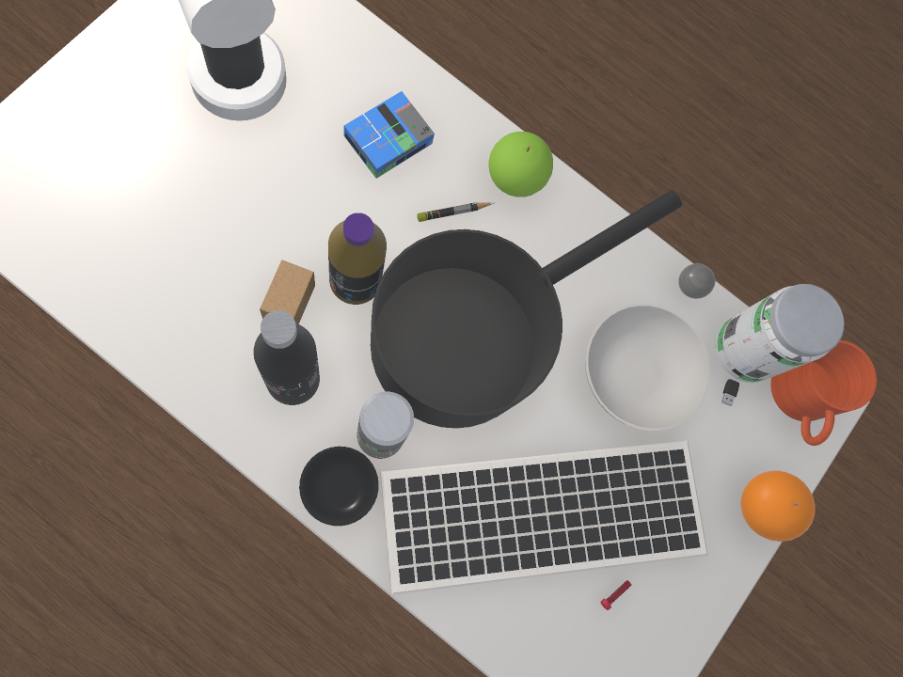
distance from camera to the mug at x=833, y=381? 1.008 meters
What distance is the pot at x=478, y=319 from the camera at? 0.974 meters
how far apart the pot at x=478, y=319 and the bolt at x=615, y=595 0.346 meters
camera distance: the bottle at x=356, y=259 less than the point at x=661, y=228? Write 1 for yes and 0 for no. 1
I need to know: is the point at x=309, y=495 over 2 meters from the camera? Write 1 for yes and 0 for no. 0
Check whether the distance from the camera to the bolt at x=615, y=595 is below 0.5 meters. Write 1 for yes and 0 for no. 0
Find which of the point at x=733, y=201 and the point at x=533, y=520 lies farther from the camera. The point at x=733, y=201
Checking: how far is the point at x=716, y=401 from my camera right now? 0.992 meters
